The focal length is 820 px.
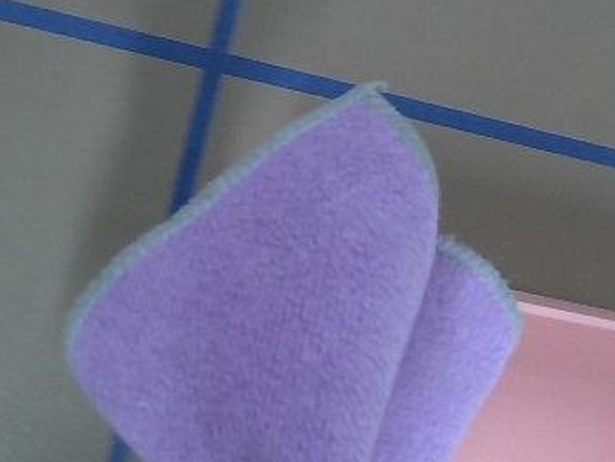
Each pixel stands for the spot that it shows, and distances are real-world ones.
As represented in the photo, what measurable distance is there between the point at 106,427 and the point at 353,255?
265 millimetres

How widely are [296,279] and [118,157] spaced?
228mm

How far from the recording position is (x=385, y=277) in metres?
0.183

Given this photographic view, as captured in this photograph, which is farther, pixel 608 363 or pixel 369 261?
pixel 608 363

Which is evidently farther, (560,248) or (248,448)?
(560,248)

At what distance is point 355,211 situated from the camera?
192 millimetres

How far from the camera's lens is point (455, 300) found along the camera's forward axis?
208 mm

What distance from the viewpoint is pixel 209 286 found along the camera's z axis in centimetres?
18.4

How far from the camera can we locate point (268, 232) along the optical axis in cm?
19.0

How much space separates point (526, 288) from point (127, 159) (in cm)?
23.1

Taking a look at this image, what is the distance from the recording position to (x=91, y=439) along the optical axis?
0.407 meters

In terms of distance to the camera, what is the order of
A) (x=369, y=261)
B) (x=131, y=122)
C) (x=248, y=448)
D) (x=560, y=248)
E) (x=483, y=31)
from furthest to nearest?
1. (x=560, y=248)
2. (x=483, y=31)
3. (x=131, y=122)
4. (x=369, y=261)
5. (x=248, y=448)

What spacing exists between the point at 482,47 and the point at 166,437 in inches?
12.82

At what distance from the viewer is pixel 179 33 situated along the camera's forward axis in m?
0.385

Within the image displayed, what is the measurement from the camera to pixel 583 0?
0.450m

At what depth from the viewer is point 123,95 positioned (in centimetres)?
38.2

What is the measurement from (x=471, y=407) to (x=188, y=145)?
9.07 inches

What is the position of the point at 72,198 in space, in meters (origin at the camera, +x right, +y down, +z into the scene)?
(-0.111, -0.015, 0.383)

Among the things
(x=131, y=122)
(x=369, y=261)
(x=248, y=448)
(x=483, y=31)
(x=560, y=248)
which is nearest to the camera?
(x=248, y=448)

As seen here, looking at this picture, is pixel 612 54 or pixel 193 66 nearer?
pixel 193 66

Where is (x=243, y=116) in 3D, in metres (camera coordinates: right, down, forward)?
(-0.032, -0.056, 0.402)

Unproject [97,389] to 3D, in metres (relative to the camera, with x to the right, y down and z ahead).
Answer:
(-0.044, 0.033, 0.174)
